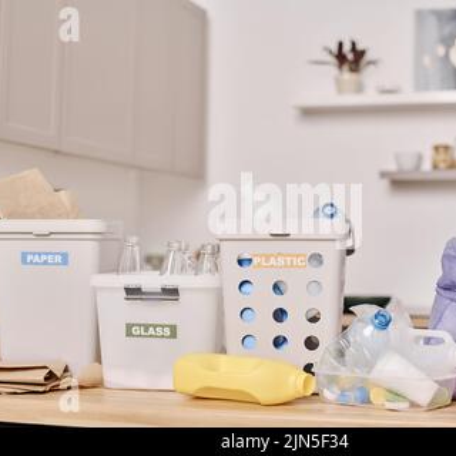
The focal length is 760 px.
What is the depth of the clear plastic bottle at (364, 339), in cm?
124.3
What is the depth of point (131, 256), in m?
1.464
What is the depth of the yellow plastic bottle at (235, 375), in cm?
123.2
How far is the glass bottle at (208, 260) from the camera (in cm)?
147.5
